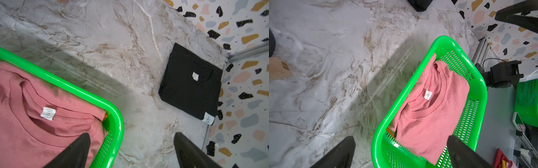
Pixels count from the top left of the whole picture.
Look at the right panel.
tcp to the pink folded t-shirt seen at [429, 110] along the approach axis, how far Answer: 14.4 centimetres
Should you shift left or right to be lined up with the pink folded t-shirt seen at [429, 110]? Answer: right
